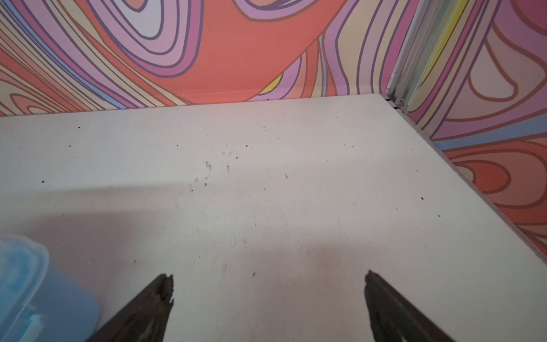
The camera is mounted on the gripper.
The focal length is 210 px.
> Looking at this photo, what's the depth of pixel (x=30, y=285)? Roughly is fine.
approximately 10 centimeters
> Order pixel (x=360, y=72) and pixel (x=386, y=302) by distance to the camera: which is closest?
pixel (x=386, y=302)
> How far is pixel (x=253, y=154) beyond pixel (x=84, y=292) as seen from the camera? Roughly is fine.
approximately 13 centimeters
